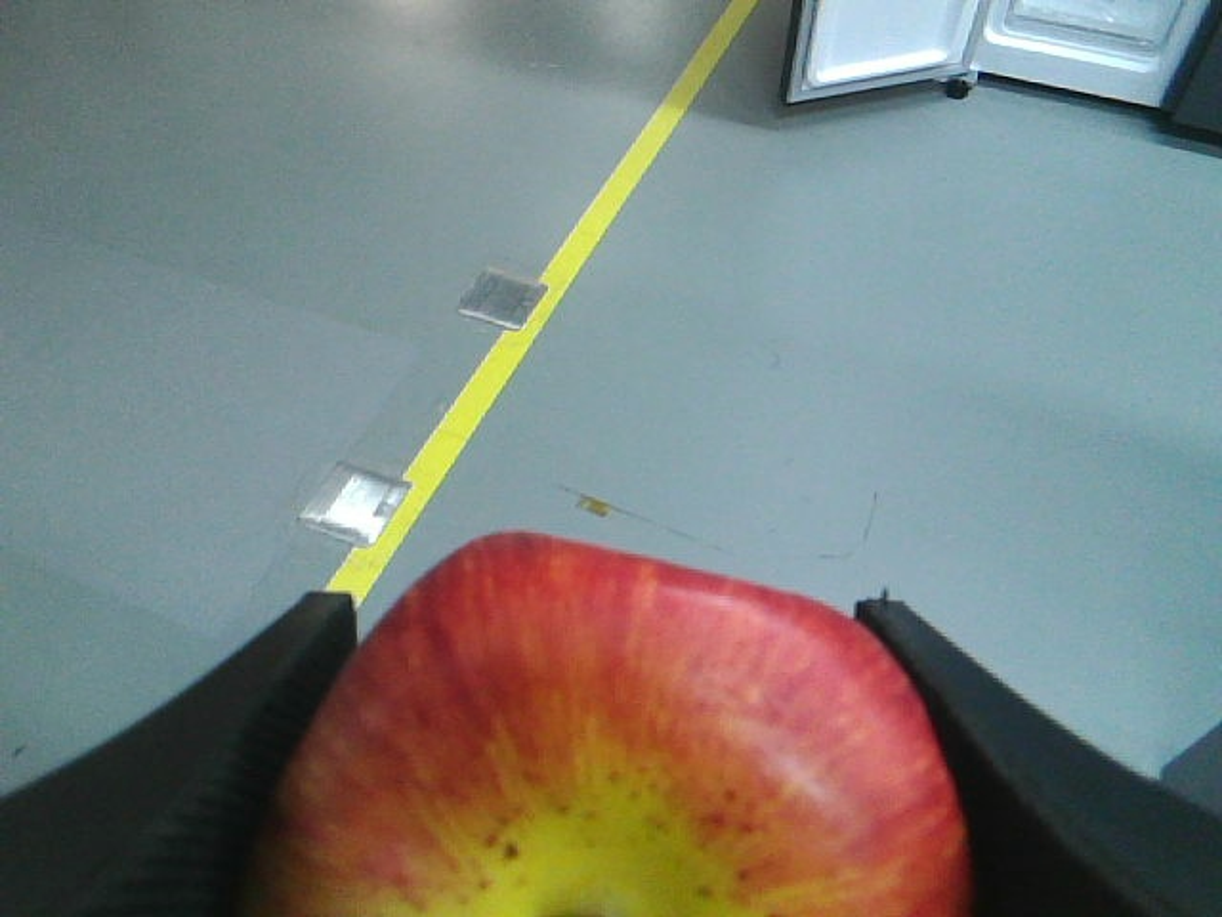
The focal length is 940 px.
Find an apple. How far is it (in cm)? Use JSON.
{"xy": [575, 730], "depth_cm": 8.9}
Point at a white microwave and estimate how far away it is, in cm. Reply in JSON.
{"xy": [1114, 48], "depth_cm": 188.4}
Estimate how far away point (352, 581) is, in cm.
126.5
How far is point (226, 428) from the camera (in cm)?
143.4
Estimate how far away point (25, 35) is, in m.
2.208
